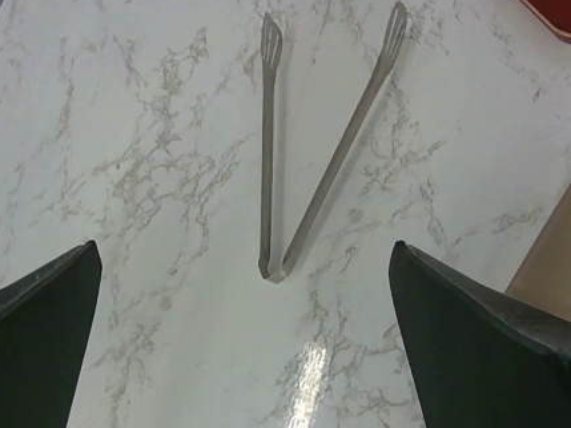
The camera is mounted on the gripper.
**Question:** What depth does the camera see the point at column 73, row 104 at? Report lengths in inches. Digits only.
**Answer:** 25

**Question:** What distance separates the point at column 7, row 7 from the camera? Report lengths in inches. Digits only.
**Answer:** 31

**Question:** which is nearer, the point at column 250, row 68 or the point at column 391, row 110
**Answer:** point at column 391, row 110

**Question:** the depth at the point at column 163, row 168? Report lengths in inches. Digits only.
**Answer:** 22

**Question:** How far does the camera sit from the point at column 272, row 243? Report lengths in inches. Digits only.
**Answer:** 18

**Question:** In the actual world, the point at column 272, row 243 is how far from the point at column 73, row 104? Report lengths in inches. Digits only.
**Answer:** 14

**Question:** please estimate depth for the point at column 179, row 174
Report lengths in inches. Digits only.
**Answer:** 21

